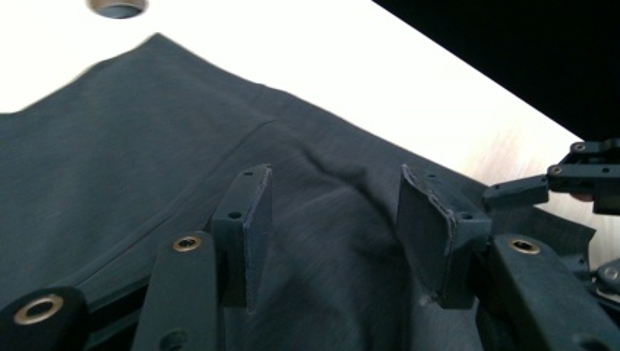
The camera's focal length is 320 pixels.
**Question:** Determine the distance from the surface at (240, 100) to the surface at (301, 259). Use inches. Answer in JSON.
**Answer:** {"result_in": 5.4}

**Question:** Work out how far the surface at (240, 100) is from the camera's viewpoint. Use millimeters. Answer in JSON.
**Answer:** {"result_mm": 258}

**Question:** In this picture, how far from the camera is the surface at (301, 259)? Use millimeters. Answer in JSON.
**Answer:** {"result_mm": 200}

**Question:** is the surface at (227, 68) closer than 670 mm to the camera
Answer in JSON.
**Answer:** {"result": true}

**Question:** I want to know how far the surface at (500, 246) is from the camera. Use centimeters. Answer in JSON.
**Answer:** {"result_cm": 7.0}

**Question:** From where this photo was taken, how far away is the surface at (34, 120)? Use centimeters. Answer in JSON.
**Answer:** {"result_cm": 21.2}

